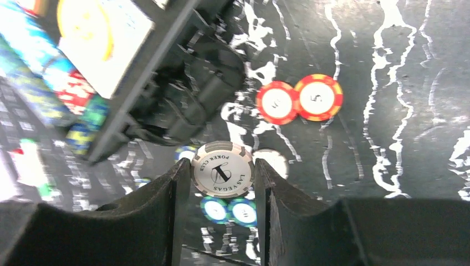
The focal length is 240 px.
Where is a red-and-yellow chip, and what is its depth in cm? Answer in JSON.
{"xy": [318, 90], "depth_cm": 19.8}
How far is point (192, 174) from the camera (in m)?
0.123
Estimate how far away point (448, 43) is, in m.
0.157
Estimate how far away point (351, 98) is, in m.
0.193
